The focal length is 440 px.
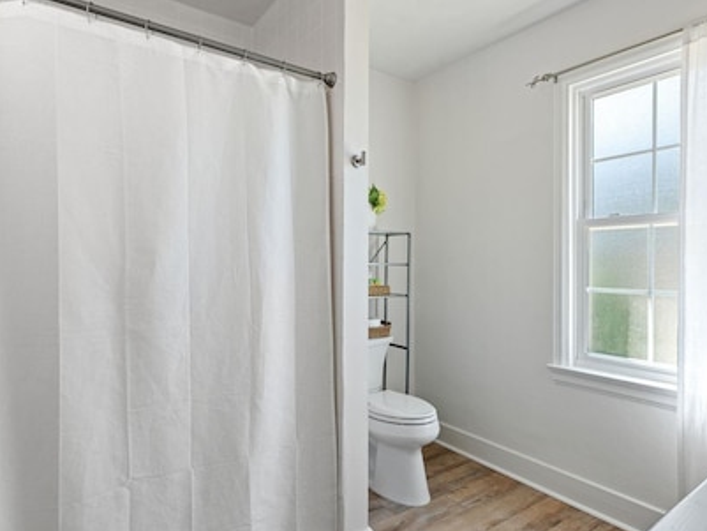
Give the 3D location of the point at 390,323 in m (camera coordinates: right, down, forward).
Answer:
(0.24, 0.37, 2.75)

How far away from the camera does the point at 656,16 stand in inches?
71.8

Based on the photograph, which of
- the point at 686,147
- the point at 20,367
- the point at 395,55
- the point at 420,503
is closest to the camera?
the point at 20,367

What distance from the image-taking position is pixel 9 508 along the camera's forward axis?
116 cm

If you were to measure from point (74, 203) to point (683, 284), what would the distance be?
2.12 m

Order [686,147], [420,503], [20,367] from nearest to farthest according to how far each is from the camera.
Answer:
[20,367] → [686,147] → [420,503]

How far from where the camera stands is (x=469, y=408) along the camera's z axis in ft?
8.67

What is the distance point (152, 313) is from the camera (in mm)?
1339

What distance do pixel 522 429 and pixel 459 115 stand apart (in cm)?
187

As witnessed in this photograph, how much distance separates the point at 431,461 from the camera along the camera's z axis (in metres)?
2.57

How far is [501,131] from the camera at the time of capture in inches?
96.7

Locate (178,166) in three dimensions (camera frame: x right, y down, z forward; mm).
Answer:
(-543, -308, 1382)

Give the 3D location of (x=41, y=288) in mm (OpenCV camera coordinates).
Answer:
(-836, 62, 1199)

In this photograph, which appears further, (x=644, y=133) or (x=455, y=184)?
(x=455, y=184)

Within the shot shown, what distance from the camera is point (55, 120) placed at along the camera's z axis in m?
1.21

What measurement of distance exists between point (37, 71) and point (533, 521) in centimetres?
247

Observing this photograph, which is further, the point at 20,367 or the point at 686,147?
the point at 686,147

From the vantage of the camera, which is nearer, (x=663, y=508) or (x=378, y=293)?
(x=663, y=508)

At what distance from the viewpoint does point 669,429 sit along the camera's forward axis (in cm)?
179

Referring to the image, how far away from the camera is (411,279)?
3.03m

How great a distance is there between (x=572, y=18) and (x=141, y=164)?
2087 mm

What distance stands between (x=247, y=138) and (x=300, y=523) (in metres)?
1.40

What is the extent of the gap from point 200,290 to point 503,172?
1.79 meters
